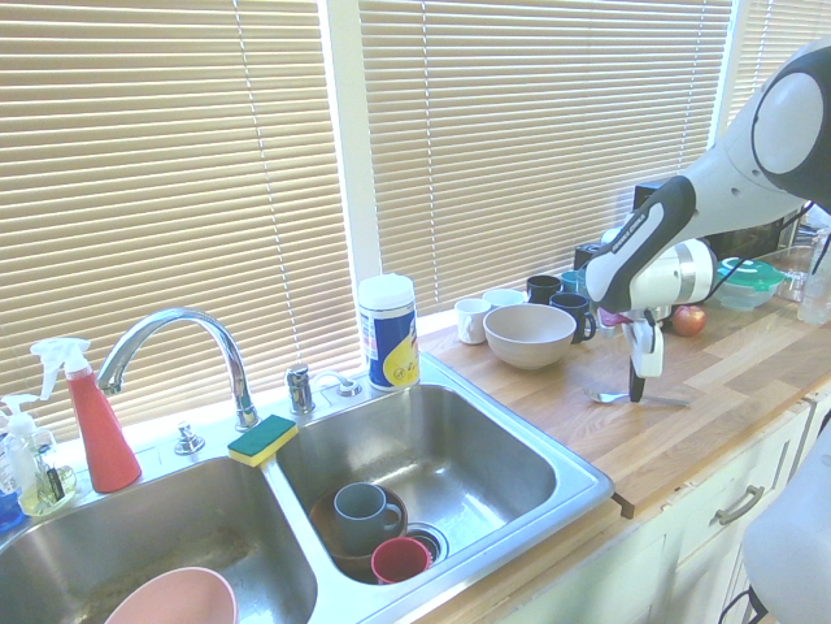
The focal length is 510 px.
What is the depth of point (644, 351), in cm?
79.9
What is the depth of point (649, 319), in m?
0.806
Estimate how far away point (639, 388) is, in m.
0.912
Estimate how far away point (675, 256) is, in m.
0.712
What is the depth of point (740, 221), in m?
0.551
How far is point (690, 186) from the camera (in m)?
0.563
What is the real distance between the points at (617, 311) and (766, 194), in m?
0.261
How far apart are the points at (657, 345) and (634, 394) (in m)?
0.163
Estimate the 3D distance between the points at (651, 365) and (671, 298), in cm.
13.0
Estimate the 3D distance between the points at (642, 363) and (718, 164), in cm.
35.9
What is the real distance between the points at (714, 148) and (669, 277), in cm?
20.5
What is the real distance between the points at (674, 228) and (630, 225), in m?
0.074
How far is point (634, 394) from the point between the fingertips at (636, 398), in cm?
2.1
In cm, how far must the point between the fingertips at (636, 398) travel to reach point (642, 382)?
4.6
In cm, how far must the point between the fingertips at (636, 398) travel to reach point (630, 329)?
13.8
